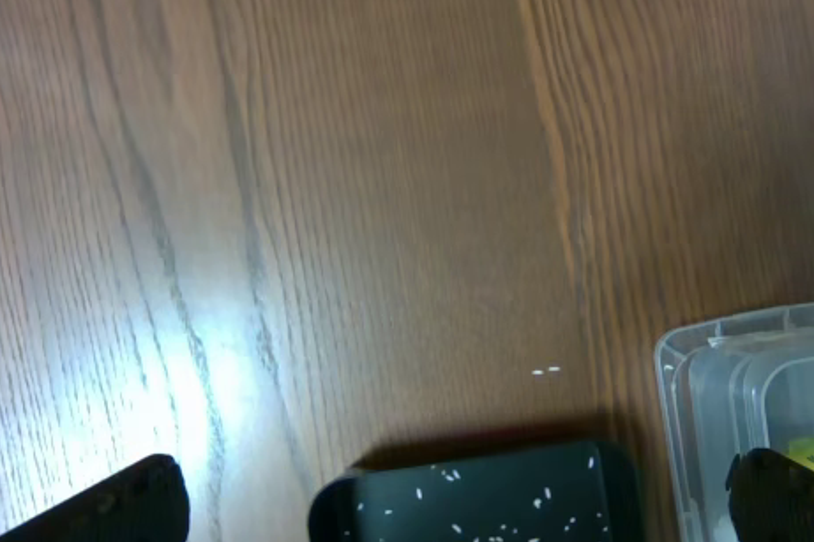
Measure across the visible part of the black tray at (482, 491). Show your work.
True span ≈ 20.8 cm
Opposite edges: (309, 519), (640, 519)
Apparent span = 640 - 309 = 331 px
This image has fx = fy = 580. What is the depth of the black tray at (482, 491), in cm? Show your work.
Distance from the camera = focal length × true span / apparent span = 580 × 20.8 / 331 = 36.4 cm
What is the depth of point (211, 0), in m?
0.358
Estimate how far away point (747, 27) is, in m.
0.373
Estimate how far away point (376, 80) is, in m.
0.362
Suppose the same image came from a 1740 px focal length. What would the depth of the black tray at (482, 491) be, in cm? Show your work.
Distance from the camera = focal length × true span / apparent span = 1740 × 20.8 / 331 = 109.3 cm
